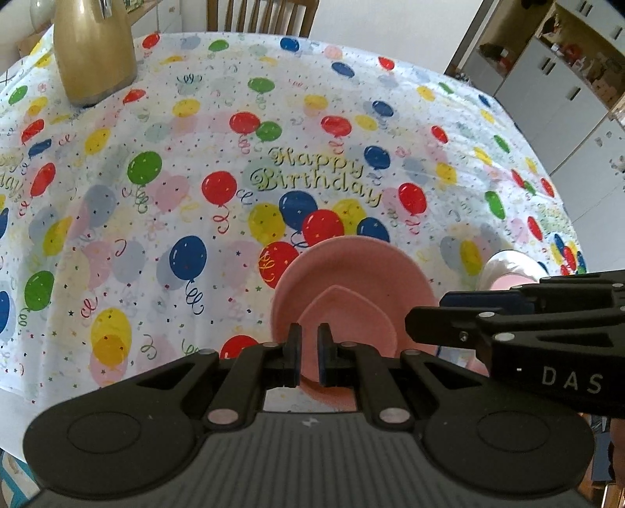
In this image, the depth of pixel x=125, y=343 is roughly 21.8 centimetres.
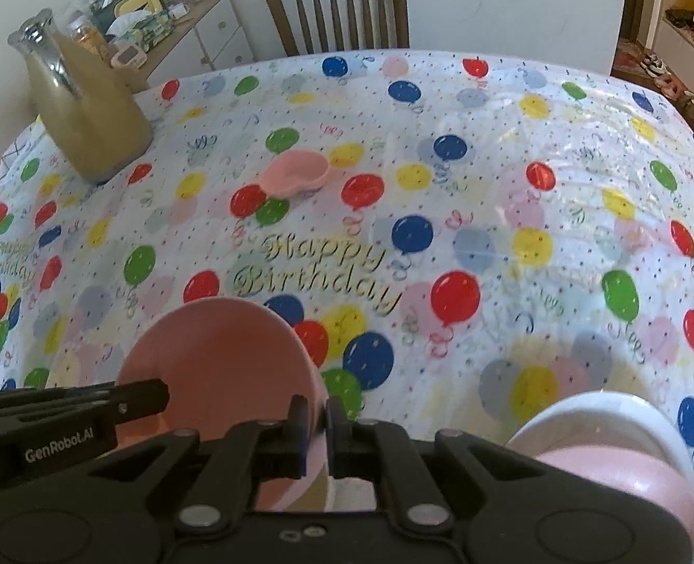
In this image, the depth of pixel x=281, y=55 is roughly 118.1 centimetres.
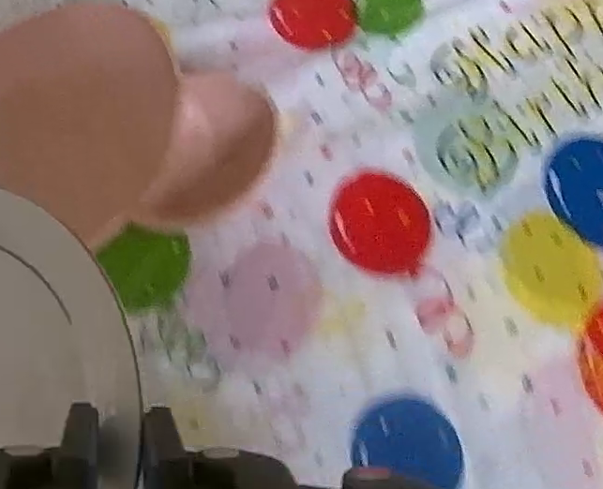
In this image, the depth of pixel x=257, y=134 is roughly 27.7 centimetres.
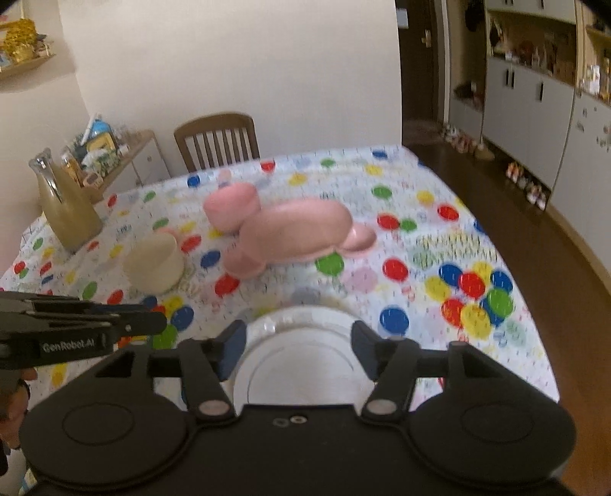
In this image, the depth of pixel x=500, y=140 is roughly 187.4 centimetres.
